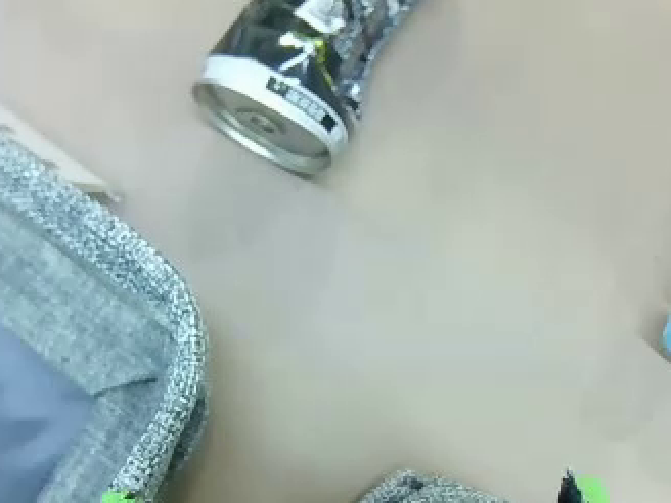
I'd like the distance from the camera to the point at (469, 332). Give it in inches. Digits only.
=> 10.6
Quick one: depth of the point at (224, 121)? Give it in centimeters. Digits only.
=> 27.1
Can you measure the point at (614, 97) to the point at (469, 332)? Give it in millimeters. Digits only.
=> 124
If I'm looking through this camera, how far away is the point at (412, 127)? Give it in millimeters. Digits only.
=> 284
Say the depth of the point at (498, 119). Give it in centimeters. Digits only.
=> 29.0
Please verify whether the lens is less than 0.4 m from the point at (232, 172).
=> yes
